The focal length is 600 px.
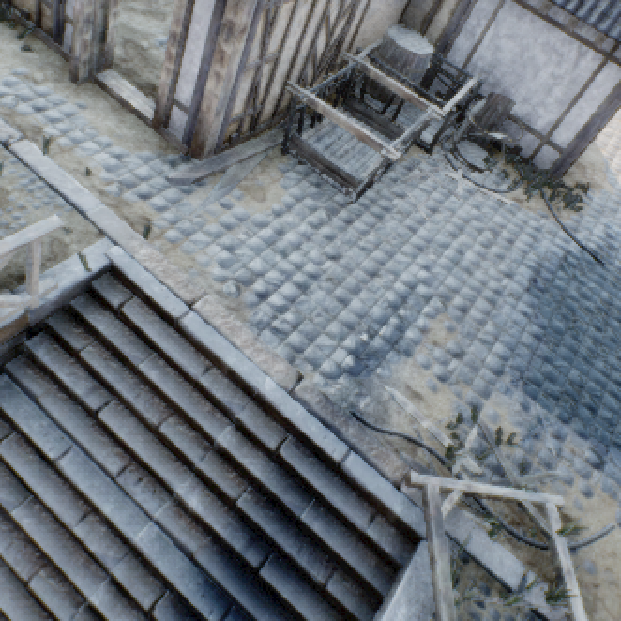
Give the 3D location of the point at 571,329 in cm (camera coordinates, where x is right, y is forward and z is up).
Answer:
(374, 872, -21)

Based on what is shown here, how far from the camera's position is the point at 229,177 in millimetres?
8157

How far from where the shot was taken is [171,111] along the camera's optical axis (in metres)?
7.93

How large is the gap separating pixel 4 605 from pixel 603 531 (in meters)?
6.14

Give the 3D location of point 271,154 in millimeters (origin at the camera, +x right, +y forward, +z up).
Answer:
(-593, 8804, 2384)

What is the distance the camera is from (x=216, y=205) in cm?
784

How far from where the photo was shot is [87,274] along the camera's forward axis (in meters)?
6.60

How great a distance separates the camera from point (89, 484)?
6.52 metres

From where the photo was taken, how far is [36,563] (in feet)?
21.4

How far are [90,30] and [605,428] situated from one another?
8501mm

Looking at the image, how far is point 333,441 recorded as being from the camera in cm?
644

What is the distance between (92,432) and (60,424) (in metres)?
0.35

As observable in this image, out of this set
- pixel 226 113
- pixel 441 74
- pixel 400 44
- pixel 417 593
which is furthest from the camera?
pixel 441 74

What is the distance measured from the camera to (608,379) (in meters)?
8.36

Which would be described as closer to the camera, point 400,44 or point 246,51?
point 246,51

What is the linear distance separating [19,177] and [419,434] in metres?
5.50

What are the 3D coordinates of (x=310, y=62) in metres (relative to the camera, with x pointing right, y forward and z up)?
(0.00, 8.78, 3.85)

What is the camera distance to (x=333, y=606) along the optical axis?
6322 millimetres

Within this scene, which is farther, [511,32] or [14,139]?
[511,32]

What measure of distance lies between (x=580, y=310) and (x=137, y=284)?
252 inches

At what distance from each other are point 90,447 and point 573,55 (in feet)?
30.3

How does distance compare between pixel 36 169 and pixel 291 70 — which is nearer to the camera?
pixel 36 169

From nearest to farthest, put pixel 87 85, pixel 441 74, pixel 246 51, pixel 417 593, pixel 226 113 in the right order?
pixel 417 593, pixel 246 51, pixel 226 113, pixel 87 85, pixel 441 74
